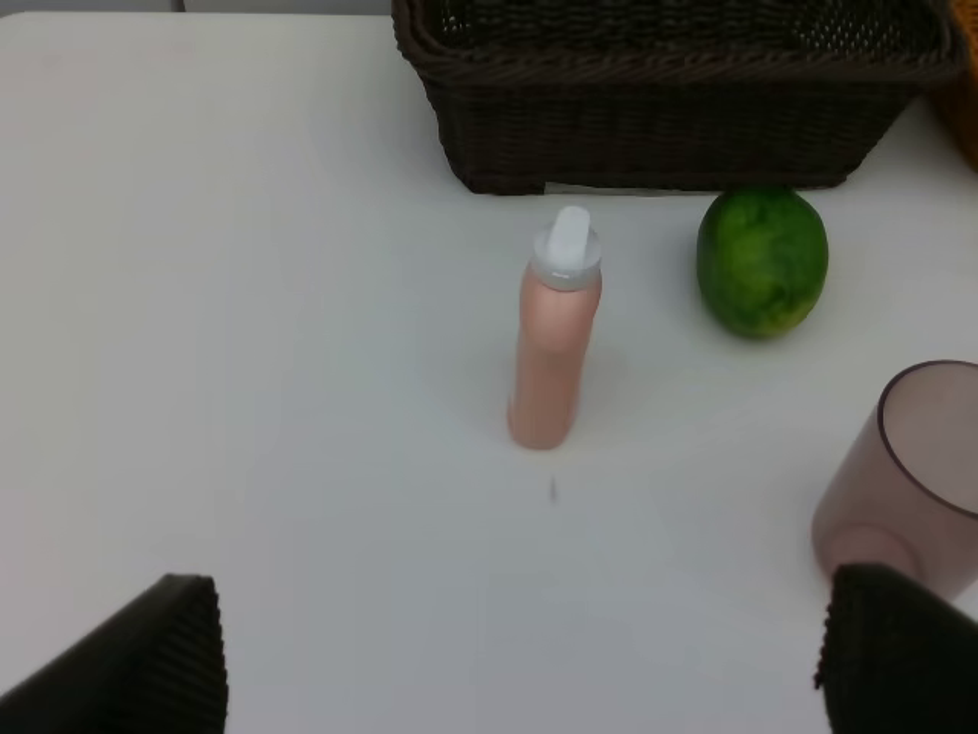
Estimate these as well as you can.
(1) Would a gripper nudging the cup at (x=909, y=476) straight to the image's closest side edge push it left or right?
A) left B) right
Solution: B) right
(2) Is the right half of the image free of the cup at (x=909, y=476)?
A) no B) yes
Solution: A) no
